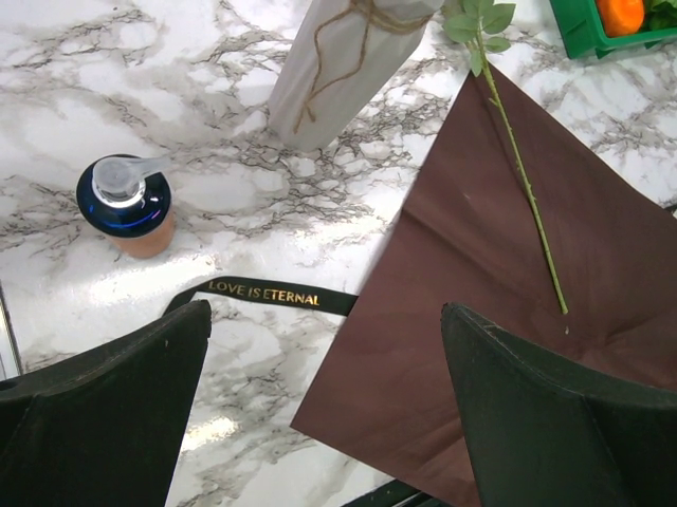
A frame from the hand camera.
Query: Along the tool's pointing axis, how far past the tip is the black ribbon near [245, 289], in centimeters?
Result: 16.0
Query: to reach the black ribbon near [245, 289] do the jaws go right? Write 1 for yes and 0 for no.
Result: 0
